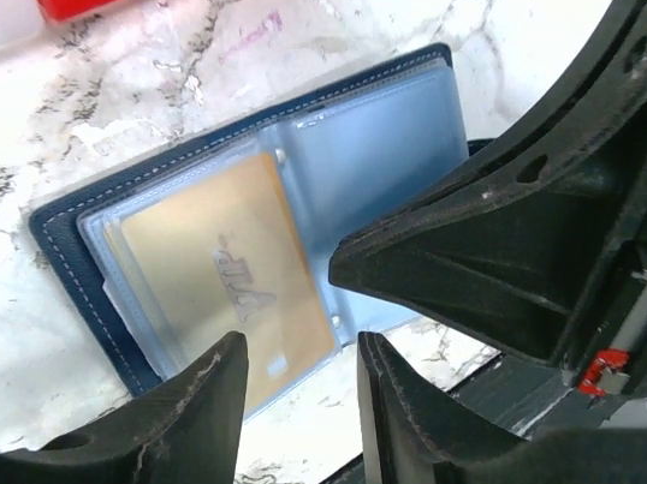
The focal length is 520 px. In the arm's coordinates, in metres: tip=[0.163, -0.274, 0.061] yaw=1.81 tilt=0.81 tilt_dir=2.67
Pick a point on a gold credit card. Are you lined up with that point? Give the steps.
Gold credit card: pixel (213, 240)
Spot straight below the gripper: (242, 304)
Offset right in the picture: about -0.009 m
Offset up in the picture: about 0.025 m
Picture right, in the arm's axes = (cos(yaw), sin(yaw)) = (cos(1.81), sin(1.81)) = (-0.237, 0.972)
Picture up, in the arm's axes = (-sin(yaw), cos(yaw)) = (-0.972, -0.237)
Move = offset right * picture right + offset up * picture up = -0.009 * (-0.237, 0.972) + 0.025 * (-0.972, -0.237) = (-0.022, -0.015) m
Target = tip + move = (0.163, -0.274) + (-0.022, -0.015) = (0.141, -0.289) m
Distance to move = sqrt((-0.022)^2 + (-0.015)^2) = 0.027 m
Lined up (within 0.02 m)? 0.027 >= 0.02, so no
